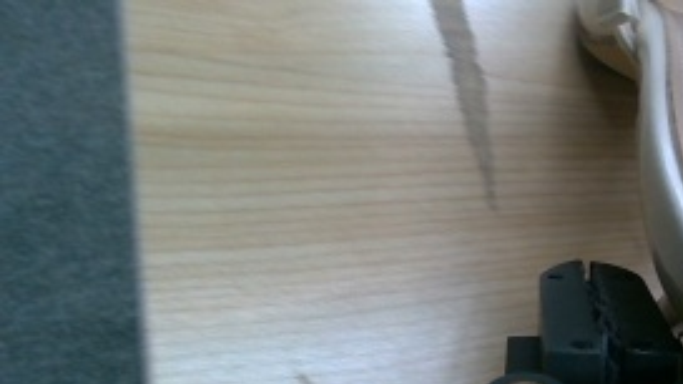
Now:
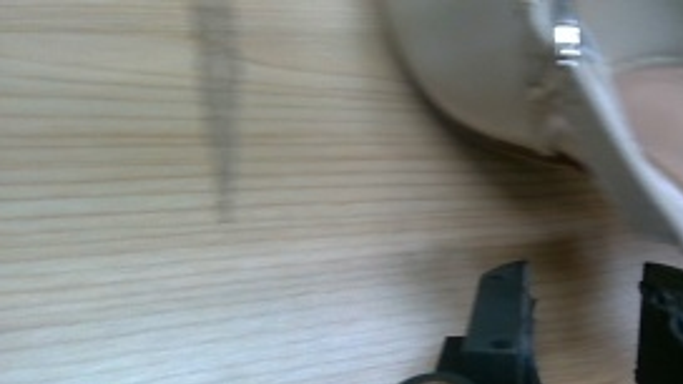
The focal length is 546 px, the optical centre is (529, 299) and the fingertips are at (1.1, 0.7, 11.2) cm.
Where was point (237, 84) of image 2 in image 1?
[484, 94]
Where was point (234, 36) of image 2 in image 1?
[475, 54]
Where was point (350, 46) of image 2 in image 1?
[562, 61]
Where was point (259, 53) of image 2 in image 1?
[497, 69]
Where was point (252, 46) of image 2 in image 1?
[490, 62]
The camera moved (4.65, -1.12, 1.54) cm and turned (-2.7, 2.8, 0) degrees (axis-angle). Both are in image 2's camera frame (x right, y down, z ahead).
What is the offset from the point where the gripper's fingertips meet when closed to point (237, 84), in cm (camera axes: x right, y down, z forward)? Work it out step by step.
Match in image 1: (484, 94)
Lens distortion: small
Corrected for the turn = (484, 94) rotated by (2.7, -2.8, 0) degrees = (456, 63)
Parallax in x = 456 − 237 = 219 px
Pixels from centre = 456 − 529 = -73 px
Depth = (focal length × move right − pixels from centre × move ahead) ÷ parallax = (546 × 4.65 − (-73) × 1.54) ÷ 219 = (2538.9 − (-112.42)) ÷ 219 = 2651.32 ÷ 219 = 12.1 cm
Right of the camera = (x − centre x) × depth ÷ focal length = (237 − 529) × 12.1 ÷ 546 = -6.5 cm
Down from the camera = (y − centre y) × depth ÷ focal length = (84 − 299) × 12.1 ÷ 546 = -4.8 cm
From the fingertips = (right, down, depth) − fingertips = (-6.5, -4.8, 12.1) − (1.1, 0.7, 11.2) = (-7.6, -5.5, 0.9) cm
Between the fingers? no
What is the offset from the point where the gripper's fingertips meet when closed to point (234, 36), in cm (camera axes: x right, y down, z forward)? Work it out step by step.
Match in image 1: (475, 54)
Lens distortion: small
Corrected for the turn = (475, 54) rotated by (2.7, -2.8, 0) degrees = (446, 21)
Parallax in x = 446 − 234 = 212 px
Pixels from centre = 446 − 529 = -83 px
Depth = (focal length × move right − pixels from centre × move ahead) ÷ parallax = (546 × 4.65 − (-83) × 1.54) ÷ 212 = (2538.9 − (-127.82)) ÷ 212 = 2666.72 ÷ 212 = 12.6 cm
Right of the camera ≈ -6.9 cm
Down from the camera ≈ -6.2 cm
From the fingertips = (right, down, depth) − fingertips = (-6.9, -6.2, 12.6) − (1.1, 0.7, 11.2) = (-8.0, -6.9, 1.4) cm
Between the fingers? no
